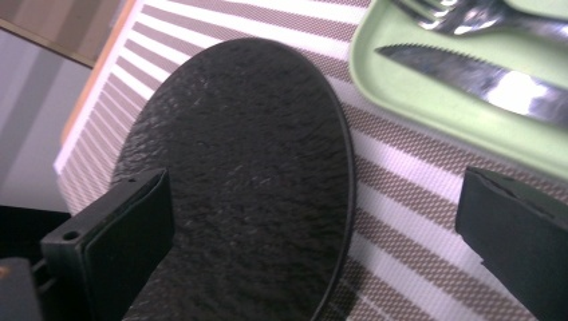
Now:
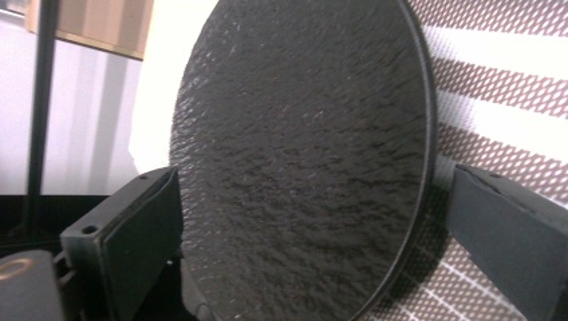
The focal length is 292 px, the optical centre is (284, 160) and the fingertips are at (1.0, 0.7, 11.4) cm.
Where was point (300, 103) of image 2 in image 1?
[251, 167]
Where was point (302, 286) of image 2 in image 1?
out of view
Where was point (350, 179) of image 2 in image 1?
[285, 241]
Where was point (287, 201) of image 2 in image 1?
[226, 251]
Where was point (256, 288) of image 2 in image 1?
out of view
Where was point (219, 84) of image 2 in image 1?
[176, 129]
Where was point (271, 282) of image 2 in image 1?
out of view
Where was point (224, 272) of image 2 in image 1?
[151, 314]
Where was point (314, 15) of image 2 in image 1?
[274, 98]
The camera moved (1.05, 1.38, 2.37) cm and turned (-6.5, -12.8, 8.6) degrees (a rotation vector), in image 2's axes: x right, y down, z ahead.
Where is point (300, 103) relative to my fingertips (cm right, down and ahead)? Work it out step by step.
Match in image 1: (251, 167)
Lens distortion: small
Without the rotation = (251, 167) rotated by (6.5, 12.8, -8.6) degrees = (315, 134)
Disparity in y = 134 − 103 = 31 px
Pixels from centre = 134 − 160 = -26 px
Depth = (focal length × move down − pixels from centre × move ahead) ÷ disparity = (292 × 1.38 − (-26) × 2.37) ÷ 31 = (402.96 − (-61.62)) ÷ 31 = 464.58 ÷ 31 = 15.0 cm
Right of the camera = (x − centre x) × depth ÷ focal length = (300 − 284) × 15.0 ÷ 292 = 0.8 cm
Down from the camera = (y − centre y) × depth ÷ focal length = (103 − 160) × 15.0 ÷ 292 = -2.9 cm
Offset = (right, down, depth) − fingertips = (0.8, -2.9, 15.0) − (1.0, 0.7, 11.4) = (-0.2, -3.6, 3.6) cm
Between the fingers? no
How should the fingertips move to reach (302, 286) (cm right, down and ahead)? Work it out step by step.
Match in image 1: out of view, so can't triangulate
Estimated depth ≈ 13.5 cm
Right of the camera = (x − centre x) × depth ÷ focal length = (302 − 284) × 13.5 ÷ 292 = 0.8 cm
Down from the camera = (y − centre y) × depth ÷ focal length = (286 − 160) × 13.5 ÷ 292 = 5.8 cm
Offset = (right, down, depth) − fingertips = (0.8, 5.8, 13.5) − (1.0, 0.7, 11.4) = (-0.2, 5.1, 2.1) cm
Between the fingers? no
